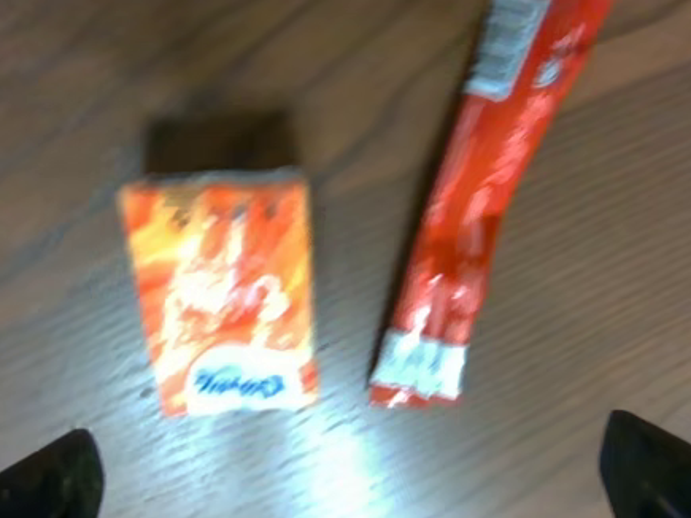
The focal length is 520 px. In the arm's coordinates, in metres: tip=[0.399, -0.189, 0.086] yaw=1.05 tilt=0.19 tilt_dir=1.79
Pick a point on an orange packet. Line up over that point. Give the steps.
Orange packet: pixel (220, 296)
Going straight down, the gripper lands at: (310, 335)
Offset right in the image ≈ -0.026 m
Offset up in the image ≈ 0.013 m
Image right, in the arm's axes = (cos(yaw), sin(yaw)) = (cos(1.05), sin(1.05)) = (0.498, 0.867)
Image up, in the arm's axes = (-sin(yaw), cos(yaw)) = (-0.867, 0.498)
Move = offset right × image right + offset up × image up = -0.026 × (0.498, 0.867) + 0.013 × (-0.867, 0.498) = (-0.024, -0.016) m
Target = tip + move = (0.399, -0.189) + (-0.024, -0.016) = (0.375, -0.205) m
Distance to move = √((-0.024)² + (-0.016)²) = 0.029 m
Already lined up (within 0.02 m)? 0.029 ≥ 0.02, so no
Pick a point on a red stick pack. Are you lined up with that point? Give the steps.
Red stick pack: pixel (493, 183)
Going straight down, the gripper lands at: (310, 335)
Offset right in the image ≈ 0.062 m
Offset up in the image ≈ 0.041 m
Image right, in the arm's axes = (cos(yaw), sin(yaw)) = (cos(1.05), sin(1.05)) = (0.498, 0.867)
Image up, in the arm's axes = (-sin(yaw), cos(yaw)) = (-0.867, 0.498)
Move = offset right × image right + offset up × image up = 0.062 × (0.498, 0.867) + 0.041 × (-0.867, 0.498) = (-0.005, 0.074) m
Target = tip + move = (0.399, -0.189) + (-0.005, 0.074) = (0.394, -0.115) m
Distance to move = √((-0.005)² + 0.074²) = 0.074 m
Lined up (within 0.02 m)? 0.074 ≥ 0.02, so no
